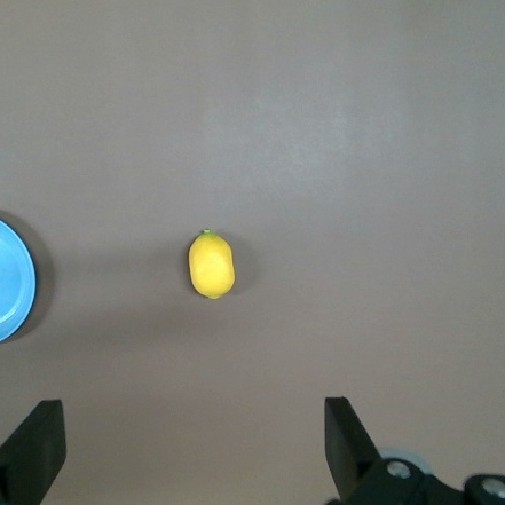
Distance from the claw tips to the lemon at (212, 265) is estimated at 415 mm.
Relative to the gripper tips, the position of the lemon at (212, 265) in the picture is higher.
